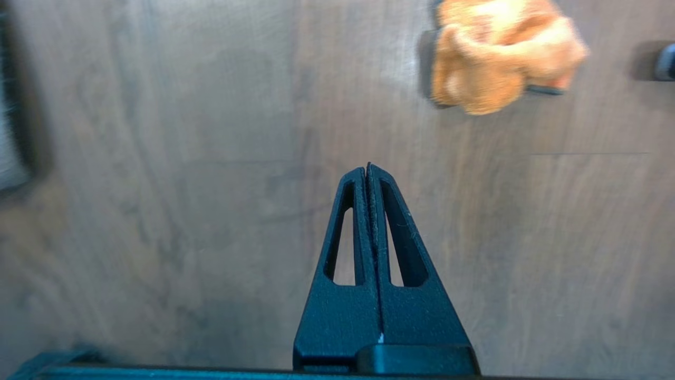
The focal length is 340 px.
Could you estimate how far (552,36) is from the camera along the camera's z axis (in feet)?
0.90

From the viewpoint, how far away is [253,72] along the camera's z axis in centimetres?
33.5

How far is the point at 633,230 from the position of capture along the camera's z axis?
38.5 centimetres

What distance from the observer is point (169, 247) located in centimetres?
40.4

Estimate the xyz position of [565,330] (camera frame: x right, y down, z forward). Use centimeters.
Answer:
(30.2, 18.1, 43.1)

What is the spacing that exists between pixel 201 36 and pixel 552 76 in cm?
32.6

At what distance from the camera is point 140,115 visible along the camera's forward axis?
1.158ft

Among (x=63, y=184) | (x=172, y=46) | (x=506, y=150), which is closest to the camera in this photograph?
(x=172, y=46)

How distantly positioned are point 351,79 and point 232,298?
30.0 centimetres

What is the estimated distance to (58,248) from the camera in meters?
0.41

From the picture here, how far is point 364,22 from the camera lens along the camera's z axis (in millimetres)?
318

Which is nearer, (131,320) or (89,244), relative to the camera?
(89,244)

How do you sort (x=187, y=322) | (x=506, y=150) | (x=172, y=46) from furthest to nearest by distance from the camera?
(x=187, y=322) > (x=506, y=150) > (x=172, y=46)

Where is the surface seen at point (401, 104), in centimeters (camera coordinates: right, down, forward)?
(6.7, -8.8, 34.2)

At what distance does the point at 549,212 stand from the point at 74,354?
63.0 cm

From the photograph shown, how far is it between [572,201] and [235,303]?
1.374 feet

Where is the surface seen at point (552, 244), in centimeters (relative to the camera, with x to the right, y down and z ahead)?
(25.8, 6.2, 39.1)

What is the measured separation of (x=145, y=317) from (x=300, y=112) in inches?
13.34

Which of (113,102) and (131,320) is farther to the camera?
(131,320)

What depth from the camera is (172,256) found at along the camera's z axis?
408 millimetres

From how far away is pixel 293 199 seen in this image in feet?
1.24

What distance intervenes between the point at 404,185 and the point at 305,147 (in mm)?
115

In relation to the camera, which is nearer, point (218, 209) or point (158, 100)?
point (158, 100)
